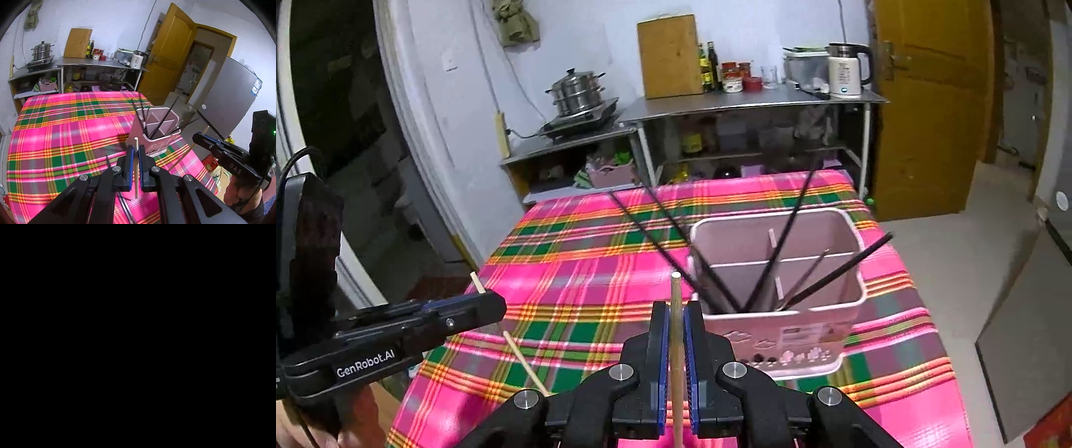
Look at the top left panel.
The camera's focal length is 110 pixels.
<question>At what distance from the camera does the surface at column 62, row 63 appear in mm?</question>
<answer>812 millimetres</answer>
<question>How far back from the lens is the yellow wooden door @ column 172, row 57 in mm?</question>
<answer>1489 millimetres</answer>
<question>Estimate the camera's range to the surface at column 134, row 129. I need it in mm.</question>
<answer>316 millimetres</answer>
